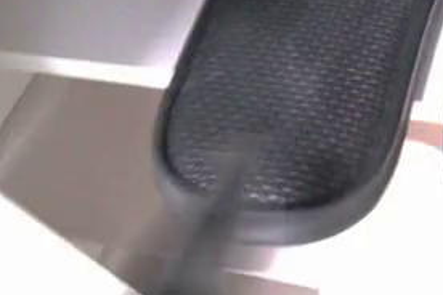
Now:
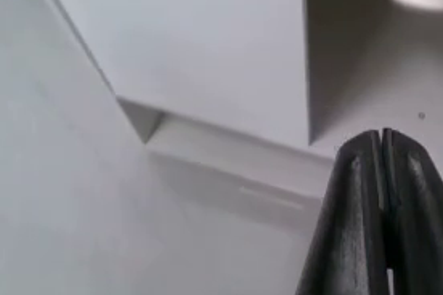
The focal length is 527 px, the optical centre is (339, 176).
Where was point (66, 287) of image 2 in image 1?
out of view
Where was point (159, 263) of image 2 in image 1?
out of view
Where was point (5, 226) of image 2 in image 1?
out of view
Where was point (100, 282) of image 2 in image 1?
out of view
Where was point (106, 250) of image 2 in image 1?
out of view
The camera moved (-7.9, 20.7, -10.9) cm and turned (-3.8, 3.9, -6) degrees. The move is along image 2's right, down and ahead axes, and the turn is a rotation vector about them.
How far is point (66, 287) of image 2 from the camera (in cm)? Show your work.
Match in image 1: out of view, so can't triangulate
Estimated depth ≈ 74.0 cm
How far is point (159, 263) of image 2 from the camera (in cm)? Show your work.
Match in image 1: out of view, so can't triangulate
Estimated depth ≈ 74.7 cm
